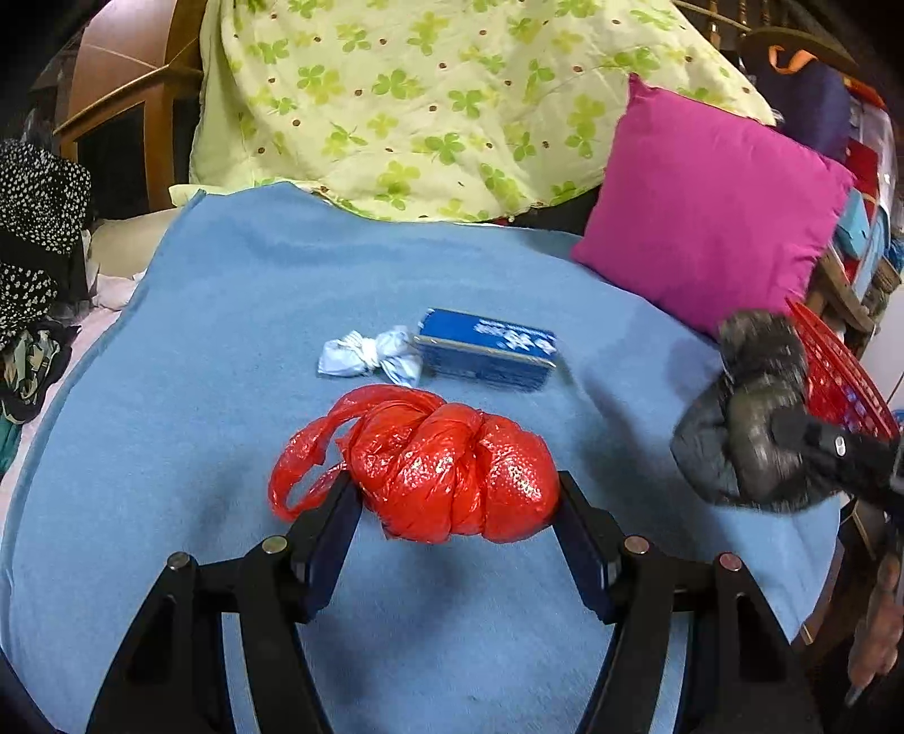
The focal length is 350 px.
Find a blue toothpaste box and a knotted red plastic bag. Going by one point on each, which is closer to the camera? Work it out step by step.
Blue toothpaste box: at (463, 345), depth ≈ 21.9 cm
Knotted red plastic bag: at (438, 467), depth ≈ 9.7 cm
Comparison: 9.7 < 21.9
Answer: knotted red plastic bag
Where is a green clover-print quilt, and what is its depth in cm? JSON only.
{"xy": [459, 110], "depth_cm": 69.1}
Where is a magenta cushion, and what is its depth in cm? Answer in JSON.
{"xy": [713, 217], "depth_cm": 31.3}
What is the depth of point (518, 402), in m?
0.25
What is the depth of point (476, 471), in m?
0.10
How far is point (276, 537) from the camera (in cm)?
7.7
